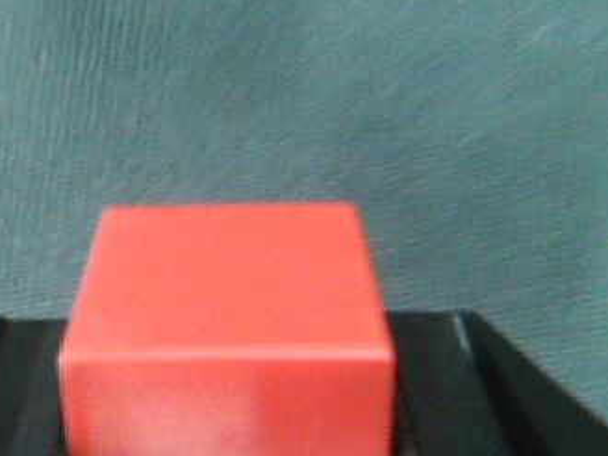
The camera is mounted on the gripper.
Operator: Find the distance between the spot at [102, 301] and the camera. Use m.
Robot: Around 0.097 metres.
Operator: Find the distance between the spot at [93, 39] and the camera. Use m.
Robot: Around 0.202 metres.
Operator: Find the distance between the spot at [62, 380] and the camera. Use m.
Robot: Around 0.091 metres.
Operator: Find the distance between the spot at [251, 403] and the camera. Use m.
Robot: Around 0.093 metres.
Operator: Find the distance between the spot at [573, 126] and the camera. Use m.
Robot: Around 0.199 metres.
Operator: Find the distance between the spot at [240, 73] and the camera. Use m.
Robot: Around 0.201 metres.
